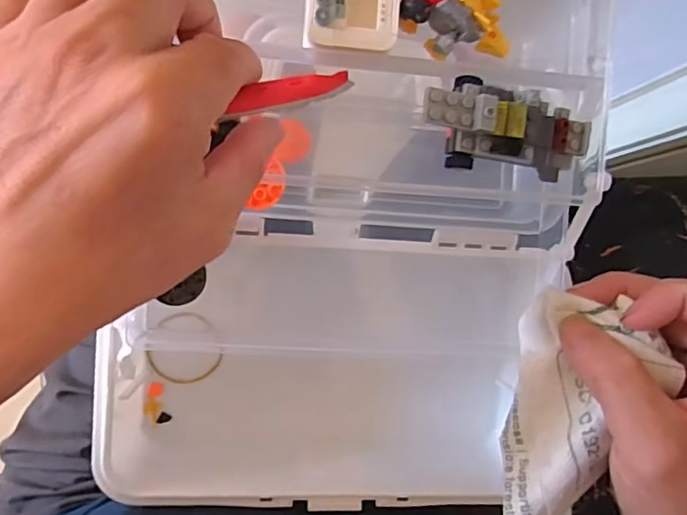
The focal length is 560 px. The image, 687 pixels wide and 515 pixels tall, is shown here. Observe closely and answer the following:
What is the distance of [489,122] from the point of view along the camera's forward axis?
0.832ft

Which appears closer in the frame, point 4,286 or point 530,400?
point 4,286

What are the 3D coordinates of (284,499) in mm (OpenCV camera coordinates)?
(-34, 141, 328)

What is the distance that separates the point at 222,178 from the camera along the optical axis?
8.33 inches

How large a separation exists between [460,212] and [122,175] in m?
0.283

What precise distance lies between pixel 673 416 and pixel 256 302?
25.2 centimetres

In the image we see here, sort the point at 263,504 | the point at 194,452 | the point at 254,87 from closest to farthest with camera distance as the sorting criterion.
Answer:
1. the point at 254,87
2. the point at 263,504
3. the point at 194,452

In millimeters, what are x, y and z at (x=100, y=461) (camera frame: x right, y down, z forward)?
(-134, 113, 311)

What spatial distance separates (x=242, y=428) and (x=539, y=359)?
200mm

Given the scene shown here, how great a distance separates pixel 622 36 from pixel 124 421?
2.318 feet

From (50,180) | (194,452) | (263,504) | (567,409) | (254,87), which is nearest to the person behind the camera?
(50,180)

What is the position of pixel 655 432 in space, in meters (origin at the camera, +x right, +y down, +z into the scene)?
(0.133, 0.074, 0.240)

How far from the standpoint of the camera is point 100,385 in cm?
30.9

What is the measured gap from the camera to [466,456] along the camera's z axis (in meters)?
0.373

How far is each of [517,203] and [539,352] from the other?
13.0cm

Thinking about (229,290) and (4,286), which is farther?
(229,290)

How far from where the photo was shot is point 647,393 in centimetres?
24.6

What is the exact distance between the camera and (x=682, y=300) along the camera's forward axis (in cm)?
25.6

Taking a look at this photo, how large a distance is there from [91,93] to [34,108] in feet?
0.063

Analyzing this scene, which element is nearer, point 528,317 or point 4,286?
point 4,286

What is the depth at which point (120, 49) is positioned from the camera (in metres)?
0.174

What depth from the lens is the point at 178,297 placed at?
30.4 cm

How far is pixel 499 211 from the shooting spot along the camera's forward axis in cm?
39.5
